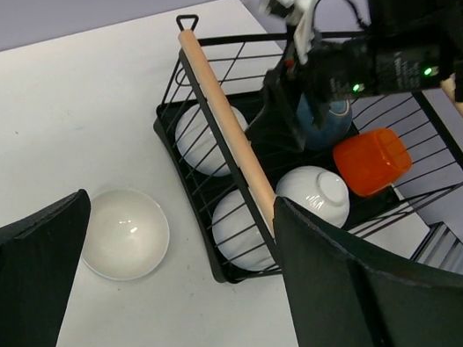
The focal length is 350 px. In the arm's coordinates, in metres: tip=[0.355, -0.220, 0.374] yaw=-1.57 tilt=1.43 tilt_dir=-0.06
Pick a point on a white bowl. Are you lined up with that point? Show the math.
White bowl: pixel (128, 235)
Going straight down, the gripper lands at: (92, 307)
Gap right in the picture ≈ 0.030 m
Gap up in the picture ≈ 0.089 m
Picture right, in the arm's axes = (cos(yaw), sin(yaw)) = (cos(-1.57), sin(-1.57)) = (0.001, -1.000)
Picture up, in the arm's axes = (-sin(yaw), cos(yaw)) = (1.000, 0.001)
Move = gap right × picture right + gap up × picture up = 0.030 × (0.001, -1.000) + 0.089 × (1.000, 0.001) = (0.089, -0.030) m
New position = tip + move = (0.355, -0.220) + (0.089, -0.030) = (0.444, -0.250) m
Length of the move = √(0.089² + (-0.030)²) = 0.094 m
Lined up (within 0.02 m)? 0.094 ≥ 0.02, so no
